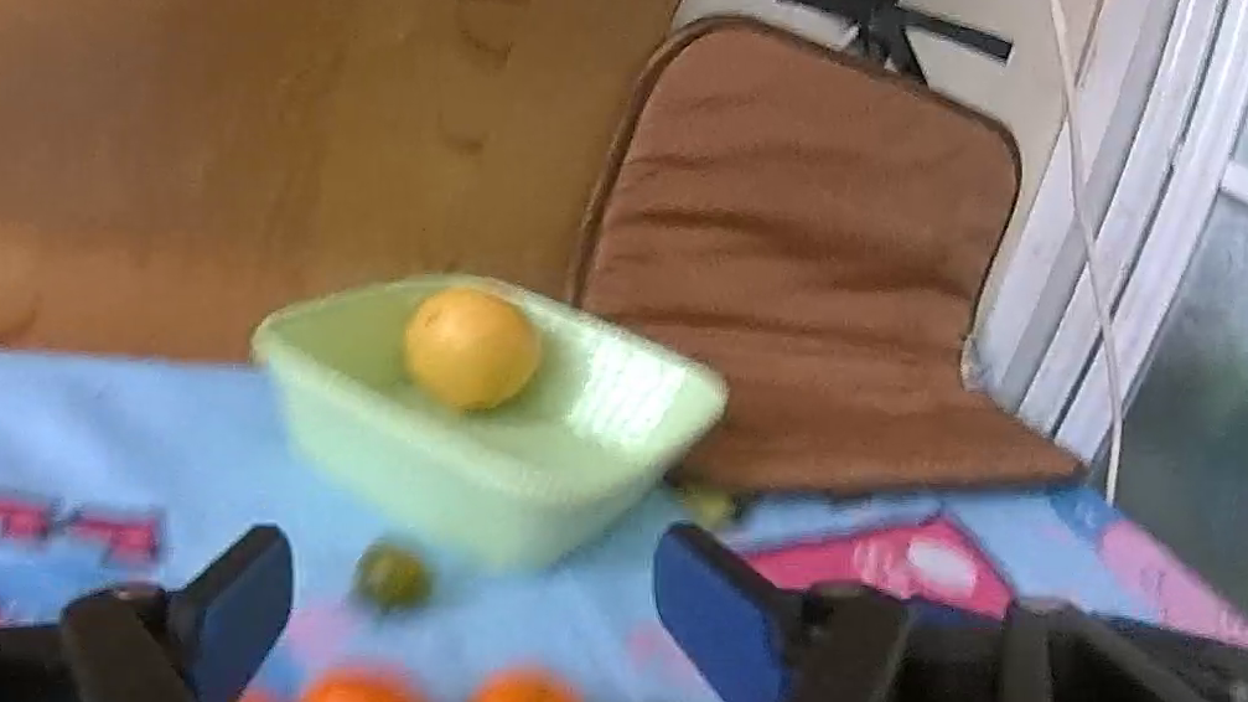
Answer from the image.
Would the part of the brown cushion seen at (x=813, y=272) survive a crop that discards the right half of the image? no
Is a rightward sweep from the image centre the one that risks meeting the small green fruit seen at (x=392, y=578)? no
